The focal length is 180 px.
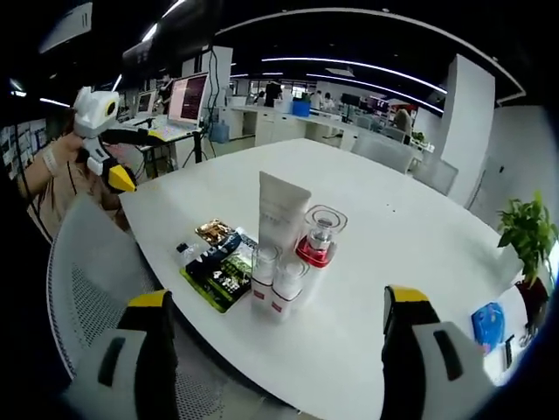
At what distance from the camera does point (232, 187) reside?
53.4 centimetres

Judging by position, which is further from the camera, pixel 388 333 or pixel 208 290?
pixel 208 290

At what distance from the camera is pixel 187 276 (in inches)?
10.54

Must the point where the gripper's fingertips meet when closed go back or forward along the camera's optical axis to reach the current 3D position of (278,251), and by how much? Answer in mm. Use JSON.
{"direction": "forward", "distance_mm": 62}

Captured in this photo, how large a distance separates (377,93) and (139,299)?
609.9 cm

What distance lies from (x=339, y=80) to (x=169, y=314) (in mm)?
6412

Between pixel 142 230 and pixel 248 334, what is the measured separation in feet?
1.06

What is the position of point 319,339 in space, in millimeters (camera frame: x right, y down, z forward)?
(58, 182, 206)

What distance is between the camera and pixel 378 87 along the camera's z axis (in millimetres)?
3979

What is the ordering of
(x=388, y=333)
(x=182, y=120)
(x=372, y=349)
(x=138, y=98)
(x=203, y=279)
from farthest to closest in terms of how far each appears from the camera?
1. (x=138, y=98)
2. (x=182, y=120)
3. (x=203, y=279)
4. (x=372, y=349)
5. (x=388, y=333)

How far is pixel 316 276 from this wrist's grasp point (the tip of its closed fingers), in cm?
7.0

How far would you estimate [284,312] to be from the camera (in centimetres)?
20.0

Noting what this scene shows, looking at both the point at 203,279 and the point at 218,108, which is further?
the point at 218,108

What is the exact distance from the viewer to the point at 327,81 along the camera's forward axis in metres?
4.72

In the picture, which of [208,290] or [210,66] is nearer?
[208,290]

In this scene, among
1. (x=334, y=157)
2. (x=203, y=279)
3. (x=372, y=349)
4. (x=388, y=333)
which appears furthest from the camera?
(x=334, y=157)

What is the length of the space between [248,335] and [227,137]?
3751 millimetres

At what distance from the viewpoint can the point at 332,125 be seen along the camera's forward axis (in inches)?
91.57

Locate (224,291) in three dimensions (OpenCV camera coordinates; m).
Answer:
(-0.082, 0.127, 0.257)

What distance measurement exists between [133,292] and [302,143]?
1.12 m

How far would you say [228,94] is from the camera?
10.903 feet

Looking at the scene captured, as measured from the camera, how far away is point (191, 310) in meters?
0.22

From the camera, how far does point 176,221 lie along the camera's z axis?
0.38 meters

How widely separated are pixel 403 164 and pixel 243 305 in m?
1.20

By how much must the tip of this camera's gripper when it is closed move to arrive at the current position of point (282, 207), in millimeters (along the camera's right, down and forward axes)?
(-7, -57, 55)

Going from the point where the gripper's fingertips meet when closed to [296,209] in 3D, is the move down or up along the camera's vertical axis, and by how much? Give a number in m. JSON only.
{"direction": "up", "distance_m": 0.055}

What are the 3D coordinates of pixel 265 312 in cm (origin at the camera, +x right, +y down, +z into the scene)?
(-1.7, 14.7, 23.3)
